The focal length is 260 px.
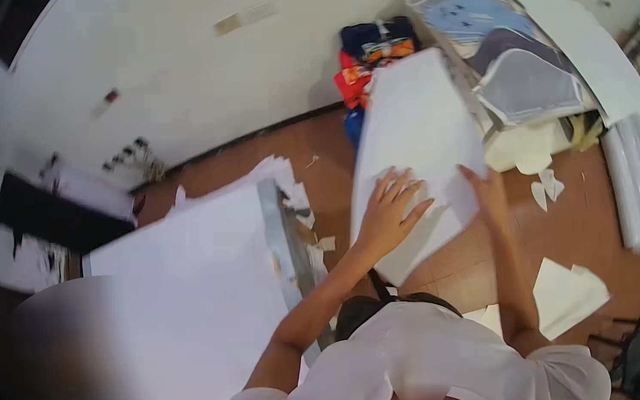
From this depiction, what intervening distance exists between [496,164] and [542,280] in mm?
781

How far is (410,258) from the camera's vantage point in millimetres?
443

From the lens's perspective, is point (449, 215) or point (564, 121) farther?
point (564, 121)

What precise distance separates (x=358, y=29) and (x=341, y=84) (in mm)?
276

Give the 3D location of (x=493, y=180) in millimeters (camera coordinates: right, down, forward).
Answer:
(272, -31, 348)

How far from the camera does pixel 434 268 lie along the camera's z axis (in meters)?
1.208

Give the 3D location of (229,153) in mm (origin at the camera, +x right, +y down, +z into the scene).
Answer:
(-659, -325, 1795)

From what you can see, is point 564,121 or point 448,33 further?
point 564,121

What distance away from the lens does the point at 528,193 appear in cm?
120.9

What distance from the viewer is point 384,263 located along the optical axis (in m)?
0.478

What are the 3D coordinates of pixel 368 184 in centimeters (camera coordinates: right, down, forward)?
(8.9, -2.9, 47.6)

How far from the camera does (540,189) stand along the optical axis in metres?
1.195

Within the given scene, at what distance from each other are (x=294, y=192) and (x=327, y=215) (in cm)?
24.1

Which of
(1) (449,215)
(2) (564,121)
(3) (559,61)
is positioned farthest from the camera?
(2) (564,121)

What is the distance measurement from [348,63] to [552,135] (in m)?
1.110

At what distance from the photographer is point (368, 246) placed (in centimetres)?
37.8

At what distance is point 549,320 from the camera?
0.977 meters

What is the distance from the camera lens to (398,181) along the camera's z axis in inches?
16.42

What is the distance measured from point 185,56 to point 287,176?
0.935m

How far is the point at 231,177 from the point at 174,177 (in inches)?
20.49

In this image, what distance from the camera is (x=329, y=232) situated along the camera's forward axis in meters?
1.425

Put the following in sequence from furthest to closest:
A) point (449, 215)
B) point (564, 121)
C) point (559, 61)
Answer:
point (564, 121), point (559, 61), point (449, 215)
